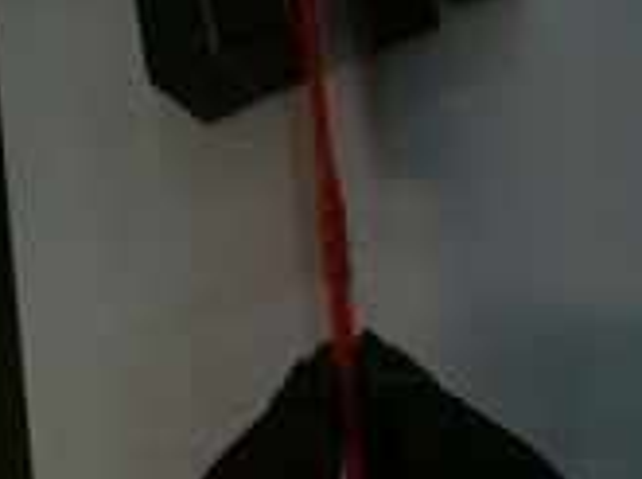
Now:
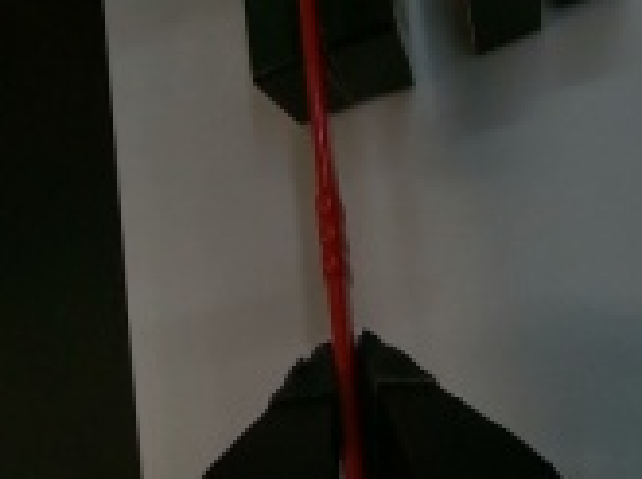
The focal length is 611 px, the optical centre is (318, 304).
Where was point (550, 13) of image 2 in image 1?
[449, 9]
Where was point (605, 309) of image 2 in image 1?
[507, 314]
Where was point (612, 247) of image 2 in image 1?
[514, 250]
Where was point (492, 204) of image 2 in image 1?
[394, 207]
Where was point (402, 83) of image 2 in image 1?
[301, 81]
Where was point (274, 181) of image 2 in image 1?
[171, 184]
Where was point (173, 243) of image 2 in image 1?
[65, 251]
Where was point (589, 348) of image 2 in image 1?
[492, 354]
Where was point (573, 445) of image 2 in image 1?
hidden
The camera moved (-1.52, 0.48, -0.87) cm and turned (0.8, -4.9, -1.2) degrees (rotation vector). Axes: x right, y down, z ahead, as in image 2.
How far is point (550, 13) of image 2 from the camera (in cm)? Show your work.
In image 1: (449, 9)
Lens distortion: small, but non-square pixels can throw off triangulation
Estimated depth: about 18.6 cm
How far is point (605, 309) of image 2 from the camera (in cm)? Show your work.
In image 1: (507, 314)
Lens distortion: small
Corrected for the turn = (507, 314) rotated by (-0.8, 4.9, 1.2) degrees = (566, 328)
Disparity in x = 566 - 605 = -39 px
Pixels from centre = 566 - 318 = 248 px
Depth = (focal length * move right - pixels from centre * move ahead) / disparity = (611 * (-1.52) - 248 * (-0.87)) / (-39) = (-928.72 - (-215.76)) / (-39) = -712.96 / (-39) = 18.3 cm
